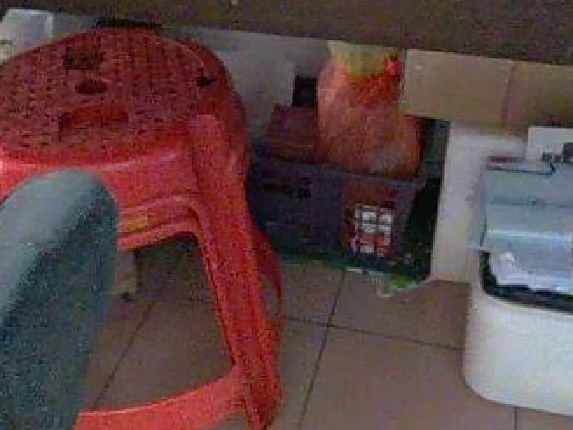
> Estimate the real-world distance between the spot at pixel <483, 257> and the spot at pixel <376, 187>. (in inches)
about 10.8 inches
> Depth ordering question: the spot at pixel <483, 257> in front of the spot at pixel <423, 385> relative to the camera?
yep
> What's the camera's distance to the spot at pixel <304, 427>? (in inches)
about 37.9 inches
